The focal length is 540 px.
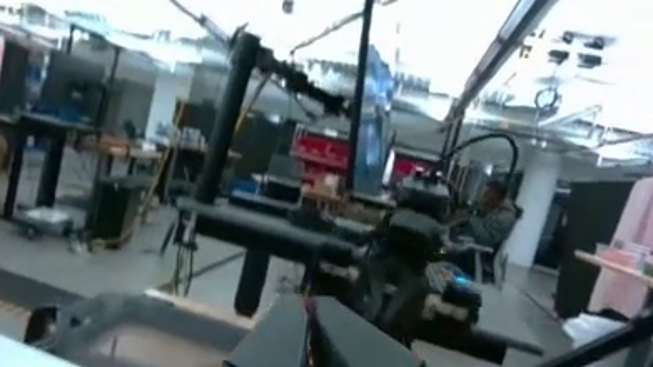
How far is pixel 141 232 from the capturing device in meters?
4.928

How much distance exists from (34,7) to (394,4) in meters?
3.096

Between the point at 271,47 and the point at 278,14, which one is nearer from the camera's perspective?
the point at 271,47

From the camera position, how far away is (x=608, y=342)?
704 millimetres

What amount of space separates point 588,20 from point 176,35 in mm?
3268

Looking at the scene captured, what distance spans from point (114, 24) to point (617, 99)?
416.7 centimetres

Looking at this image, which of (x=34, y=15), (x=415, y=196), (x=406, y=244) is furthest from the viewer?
(x=34, y=15)

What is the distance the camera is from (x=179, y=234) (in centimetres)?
122.3

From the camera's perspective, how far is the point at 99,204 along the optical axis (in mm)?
4269

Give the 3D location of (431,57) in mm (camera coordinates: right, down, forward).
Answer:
(770, -937, 4270)

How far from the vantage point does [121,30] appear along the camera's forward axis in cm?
473.3

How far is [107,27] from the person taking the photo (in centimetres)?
472.8

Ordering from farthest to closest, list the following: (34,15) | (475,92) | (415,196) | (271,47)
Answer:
(34,15)
(475,92)
(271,47)
(415,196)

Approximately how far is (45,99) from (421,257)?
4.292 m

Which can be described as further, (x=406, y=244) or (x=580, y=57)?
(x=580, y=57)

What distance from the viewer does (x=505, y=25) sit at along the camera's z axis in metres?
3.906

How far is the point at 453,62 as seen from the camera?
4.254m

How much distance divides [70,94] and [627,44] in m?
4.269

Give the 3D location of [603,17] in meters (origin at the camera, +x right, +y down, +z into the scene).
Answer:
(2.002, -1.201, 4.310)

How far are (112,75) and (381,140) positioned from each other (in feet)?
12.616

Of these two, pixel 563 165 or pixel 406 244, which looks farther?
pixel 563 165

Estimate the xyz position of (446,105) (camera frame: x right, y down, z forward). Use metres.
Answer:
(0.912, -0.591, 4.395)

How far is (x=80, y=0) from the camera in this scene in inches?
184.20
